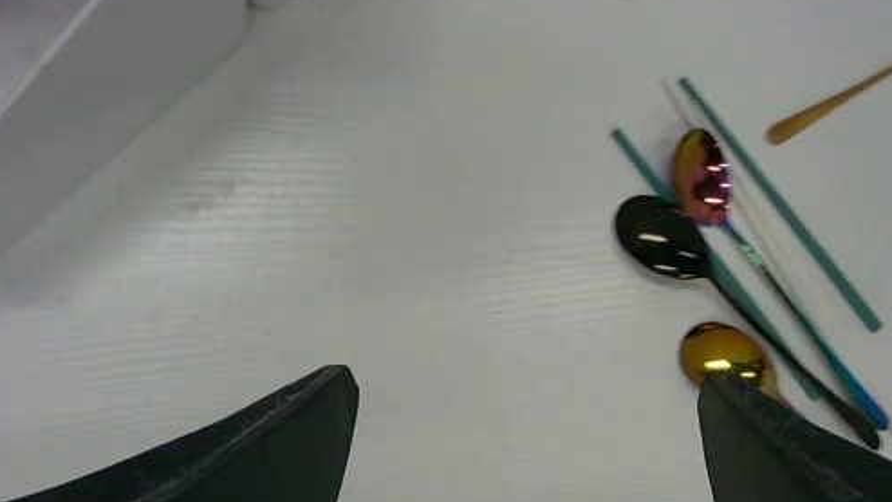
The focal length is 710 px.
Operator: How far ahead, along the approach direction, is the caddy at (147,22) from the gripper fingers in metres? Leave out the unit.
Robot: 0.120
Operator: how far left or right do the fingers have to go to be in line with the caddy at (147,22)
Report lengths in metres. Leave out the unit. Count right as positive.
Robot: -0.120
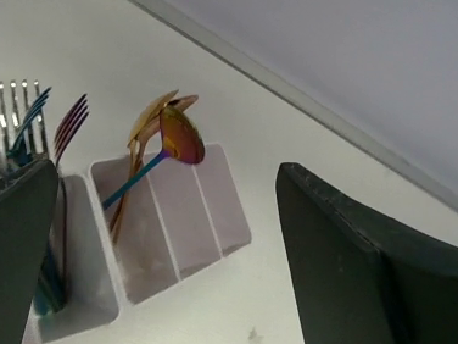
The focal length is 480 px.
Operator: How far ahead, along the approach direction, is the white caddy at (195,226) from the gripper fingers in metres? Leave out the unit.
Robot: 0.090
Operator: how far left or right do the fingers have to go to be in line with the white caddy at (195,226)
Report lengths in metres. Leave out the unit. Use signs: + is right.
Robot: +0.014
